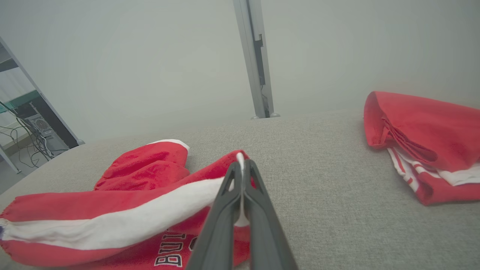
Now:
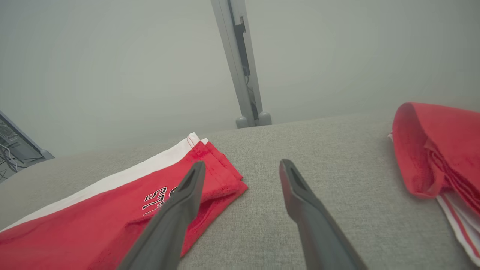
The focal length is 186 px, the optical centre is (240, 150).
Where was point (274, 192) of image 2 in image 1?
[280, 149]
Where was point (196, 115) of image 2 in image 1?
[216, 115]
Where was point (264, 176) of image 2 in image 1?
[273, 141]
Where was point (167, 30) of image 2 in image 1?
[199, 44]
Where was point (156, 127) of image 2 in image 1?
[181, 125]
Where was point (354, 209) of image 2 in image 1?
[332, 156]
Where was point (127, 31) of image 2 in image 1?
[167, 43]
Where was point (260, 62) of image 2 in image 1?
[273, 72]
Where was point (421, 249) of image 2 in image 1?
[371, 173]
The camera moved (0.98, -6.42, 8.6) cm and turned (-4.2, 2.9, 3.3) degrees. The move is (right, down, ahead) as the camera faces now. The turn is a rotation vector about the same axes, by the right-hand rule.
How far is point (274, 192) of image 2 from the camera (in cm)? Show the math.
In image 1: (280, 149)
Lens distortion: small
Without the rotation = (280, 149) rotated by (4.2, -2.9, -3.3) degrees = (270, 133)
Parallax in y = 133 - 192 = -59 px
Pixels from centre = 133 - 150 = -17 px
Depth = (focal length · move down - pixels from centre · move ahead) / parallax = (186 · (-6.42) - (-17) · 8.6) / (-59) = (-1194.12 - (-146.2)) / (-59) = -1047.92 / (-59) = 17.8 cm
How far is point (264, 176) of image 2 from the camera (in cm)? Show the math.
In image 1: (273, 141)
Lens distortion: small
Without the rotation = (273, 141) rotated by (4.2, -2.9, -3.3) degrees = (263, 126)
Parallax in y = 126 - 176 = -50 px
Pixels from centre = 126 - 150 = -24 px
Depth = (focal length · move down - pixels from centre · move ahead) / parallax = (186 · (-6.42) - (-24) · 8.6) / (-50) = (-1194.12 - (-206.4)) / (-50) = -987.72 / (-50) = 19.8 cm
